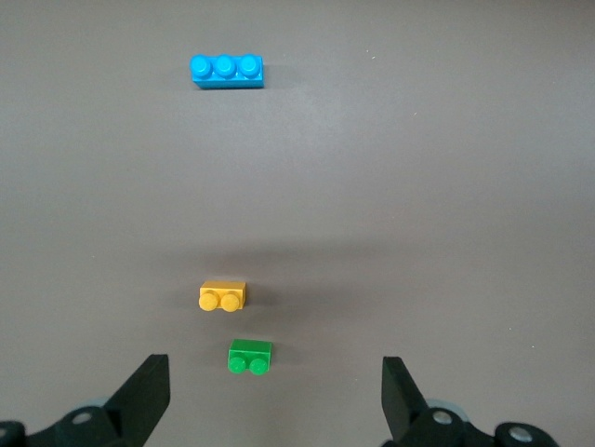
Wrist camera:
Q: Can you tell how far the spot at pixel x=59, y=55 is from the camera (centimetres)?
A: ~50.6 cm.
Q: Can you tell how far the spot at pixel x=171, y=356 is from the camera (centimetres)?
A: ~58.2 cm.
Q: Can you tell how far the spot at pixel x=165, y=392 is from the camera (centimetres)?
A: ~15.4 cm.
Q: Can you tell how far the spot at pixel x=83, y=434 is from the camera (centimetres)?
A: ~9.7 cm.
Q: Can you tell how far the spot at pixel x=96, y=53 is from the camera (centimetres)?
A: ~50.8 cm.
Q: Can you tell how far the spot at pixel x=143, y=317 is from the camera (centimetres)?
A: ~57.0 cm.
